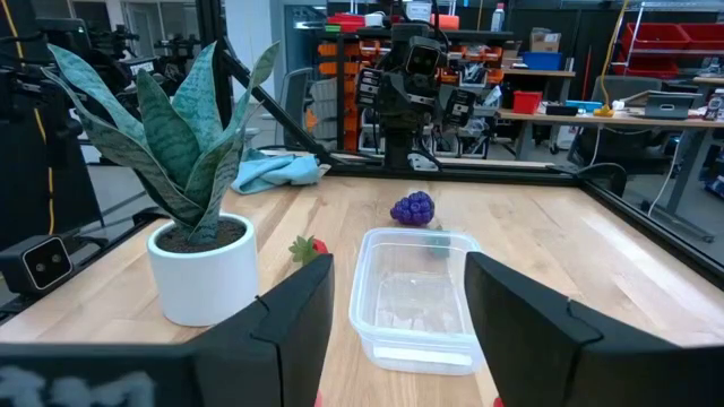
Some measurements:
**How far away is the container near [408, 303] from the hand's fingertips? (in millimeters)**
around 281 millimeters

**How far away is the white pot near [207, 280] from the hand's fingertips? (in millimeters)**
around 267 millimeters

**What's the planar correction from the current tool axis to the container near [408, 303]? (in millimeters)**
right 37 millimeters, then down 170 millimeters

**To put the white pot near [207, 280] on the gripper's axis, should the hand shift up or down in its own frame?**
down

